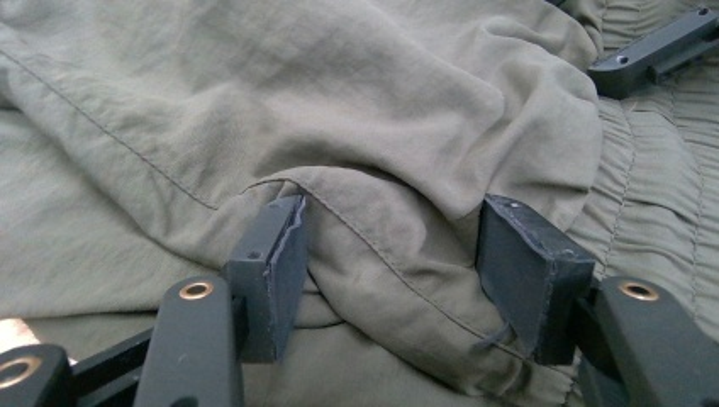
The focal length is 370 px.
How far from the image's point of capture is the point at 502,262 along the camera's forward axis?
3.37 inches

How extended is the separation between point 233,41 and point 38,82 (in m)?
0.068

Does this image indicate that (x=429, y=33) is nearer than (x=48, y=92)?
No

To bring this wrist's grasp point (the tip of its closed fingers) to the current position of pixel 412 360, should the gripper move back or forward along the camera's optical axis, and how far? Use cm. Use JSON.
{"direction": "back", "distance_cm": 2.2}

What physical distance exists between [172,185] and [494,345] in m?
0.097

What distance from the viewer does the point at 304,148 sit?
0.111 meters

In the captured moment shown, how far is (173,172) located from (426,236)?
0.247 feet

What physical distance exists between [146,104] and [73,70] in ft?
0.131

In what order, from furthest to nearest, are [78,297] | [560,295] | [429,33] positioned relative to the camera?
[429,33] → [78,297] → [560,295]

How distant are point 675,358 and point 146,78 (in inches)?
6.60

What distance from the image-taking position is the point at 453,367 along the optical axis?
90mm

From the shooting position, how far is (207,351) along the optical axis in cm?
5.3

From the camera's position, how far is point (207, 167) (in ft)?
0.364

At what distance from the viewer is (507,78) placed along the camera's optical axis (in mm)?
134

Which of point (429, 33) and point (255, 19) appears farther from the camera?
point (429, 33)

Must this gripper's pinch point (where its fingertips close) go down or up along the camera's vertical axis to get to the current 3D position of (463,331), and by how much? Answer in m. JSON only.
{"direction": "down", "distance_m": 0.024}

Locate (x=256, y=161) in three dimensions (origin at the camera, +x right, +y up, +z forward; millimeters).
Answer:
(-31, 13, 112)

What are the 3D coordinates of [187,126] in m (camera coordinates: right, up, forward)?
(-0.055, 0.025, 0.116)

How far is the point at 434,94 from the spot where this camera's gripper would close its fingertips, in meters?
0.045

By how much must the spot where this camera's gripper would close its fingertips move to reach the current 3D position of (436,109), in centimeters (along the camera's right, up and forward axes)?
(1.5, 3.8, 0.4)

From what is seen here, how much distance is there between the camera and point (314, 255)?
0.328 ft

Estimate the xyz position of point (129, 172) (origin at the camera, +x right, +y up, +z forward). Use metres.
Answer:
(-0.068, 0.009, 0.108)

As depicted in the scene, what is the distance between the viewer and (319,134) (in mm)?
111

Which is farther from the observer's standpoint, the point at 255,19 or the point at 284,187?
the point at 255,19

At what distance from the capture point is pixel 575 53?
0.585 feet

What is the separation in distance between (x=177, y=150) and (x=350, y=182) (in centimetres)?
5.4

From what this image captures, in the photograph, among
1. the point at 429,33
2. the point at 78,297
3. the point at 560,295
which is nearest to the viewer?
the point at 560,295
